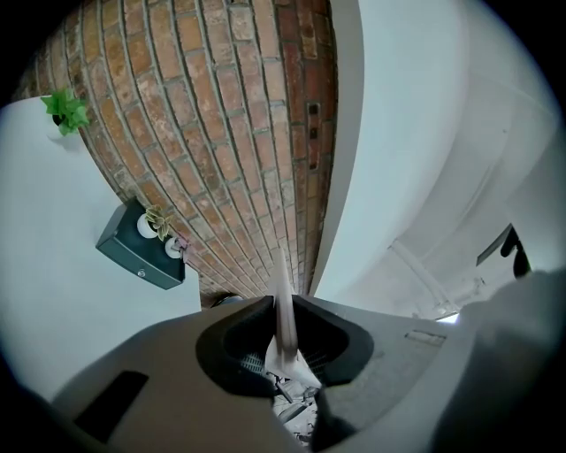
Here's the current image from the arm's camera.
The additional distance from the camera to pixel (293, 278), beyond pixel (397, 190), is 50.8 cm.
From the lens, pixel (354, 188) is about 43.7 cm away.
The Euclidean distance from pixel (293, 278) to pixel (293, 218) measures 71.0 cm.
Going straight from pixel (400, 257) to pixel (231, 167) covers 234.9 cm.
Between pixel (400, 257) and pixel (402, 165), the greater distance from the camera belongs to pixel (400, 257).
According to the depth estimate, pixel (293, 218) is 63.3 cm from the camera.
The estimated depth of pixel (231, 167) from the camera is 36.7 cm.
